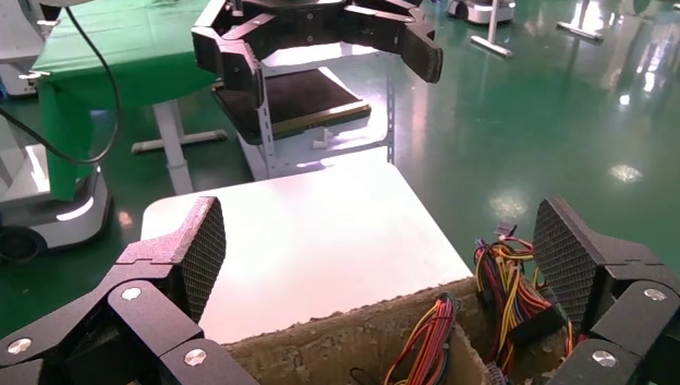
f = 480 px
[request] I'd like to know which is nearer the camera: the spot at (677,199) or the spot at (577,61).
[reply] The spot at (677,199) is nearer the lens.
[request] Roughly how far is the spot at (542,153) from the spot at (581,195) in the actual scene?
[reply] About 1.2 feet apart.
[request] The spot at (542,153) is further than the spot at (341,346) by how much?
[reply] It's 6.4 feet deeper.
